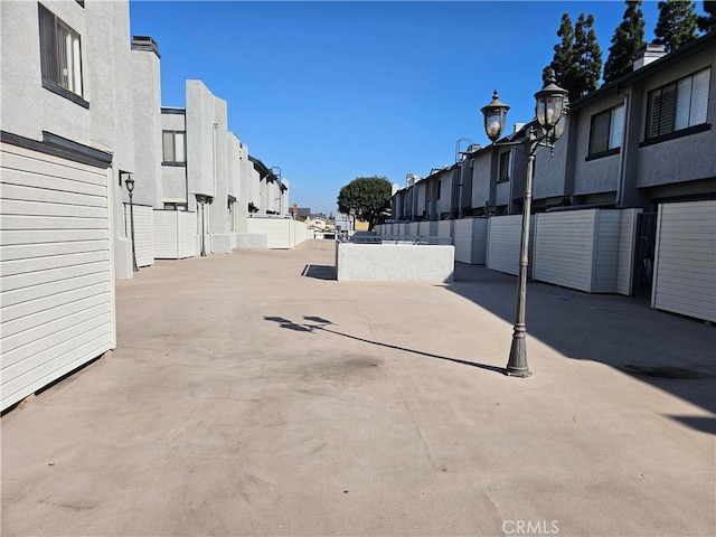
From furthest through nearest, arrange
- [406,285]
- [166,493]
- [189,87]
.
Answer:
[189,87], [406,285], [166,493]

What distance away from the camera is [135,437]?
155 inches

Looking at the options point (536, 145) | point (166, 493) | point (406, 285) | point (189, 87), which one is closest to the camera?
point (166, 493)

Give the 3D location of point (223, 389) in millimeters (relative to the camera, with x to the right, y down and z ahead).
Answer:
(-1557, 1402, 5129)

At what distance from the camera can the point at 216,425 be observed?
13.8 feet

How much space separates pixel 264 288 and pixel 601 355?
926 cm

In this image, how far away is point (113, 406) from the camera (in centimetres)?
462

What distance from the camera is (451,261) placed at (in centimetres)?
1580

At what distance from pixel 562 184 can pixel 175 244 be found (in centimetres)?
1909

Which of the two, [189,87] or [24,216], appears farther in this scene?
[189,87]

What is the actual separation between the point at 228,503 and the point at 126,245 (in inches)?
562

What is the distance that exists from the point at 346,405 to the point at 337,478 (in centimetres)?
139

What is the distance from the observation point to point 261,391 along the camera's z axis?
5.11 metres

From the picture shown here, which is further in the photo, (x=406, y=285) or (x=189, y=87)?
(x=189, y=87)

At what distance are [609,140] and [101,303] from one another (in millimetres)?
17009

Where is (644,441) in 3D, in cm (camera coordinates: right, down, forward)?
(265, 160, 410)

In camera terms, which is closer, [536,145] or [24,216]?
[24,216]

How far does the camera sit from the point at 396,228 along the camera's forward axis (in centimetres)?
4272

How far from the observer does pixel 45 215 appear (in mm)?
4957

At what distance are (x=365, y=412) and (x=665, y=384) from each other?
400cm

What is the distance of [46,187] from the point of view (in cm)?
496

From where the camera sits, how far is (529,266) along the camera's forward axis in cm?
1727

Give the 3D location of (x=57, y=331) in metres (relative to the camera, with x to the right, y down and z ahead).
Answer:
(-3.50, 0.74, 5.18)
